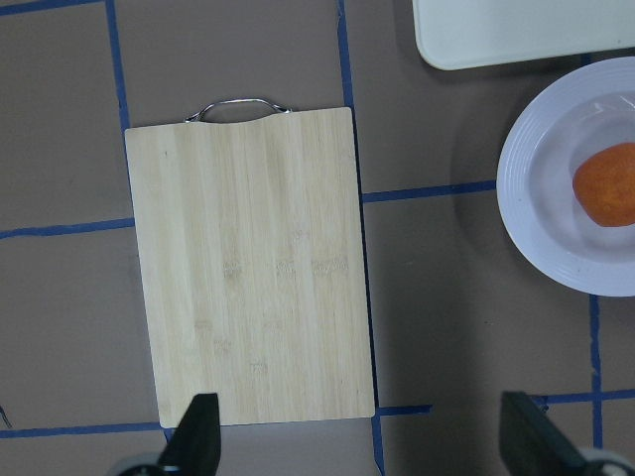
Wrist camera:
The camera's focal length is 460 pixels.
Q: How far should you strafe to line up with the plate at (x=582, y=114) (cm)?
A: Should be 24.0 cm right.
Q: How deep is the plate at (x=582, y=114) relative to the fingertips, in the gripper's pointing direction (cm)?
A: Close to 30.6 cm.
